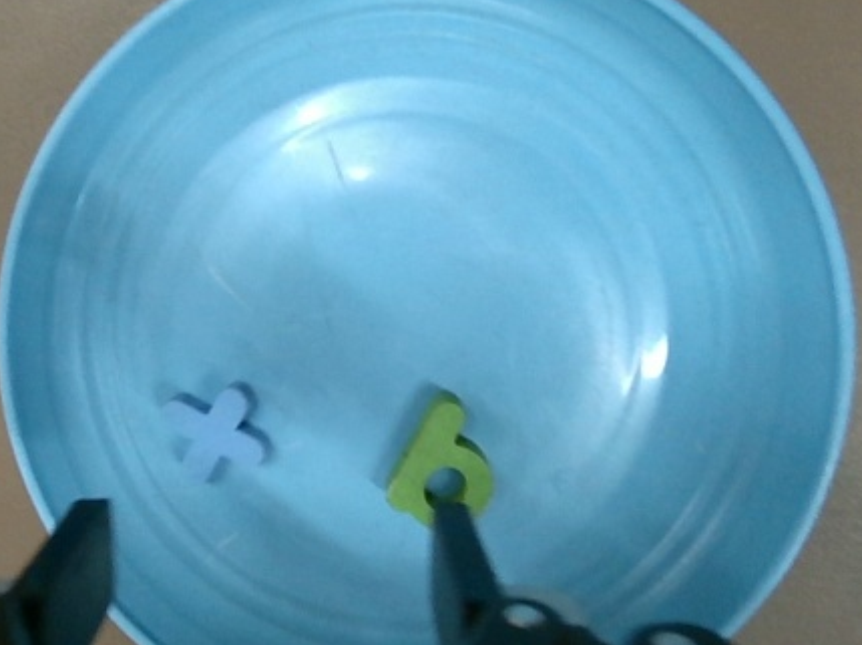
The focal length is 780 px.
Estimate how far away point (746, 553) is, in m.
0.18
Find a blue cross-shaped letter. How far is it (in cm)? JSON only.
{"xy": [216, 433], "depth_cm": 20.9}
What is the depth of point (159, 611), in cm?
20.1
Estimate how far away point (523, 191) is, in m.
0.20
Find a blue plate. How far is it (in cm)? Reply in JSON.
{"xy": [412, 159], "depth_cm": 19.7}
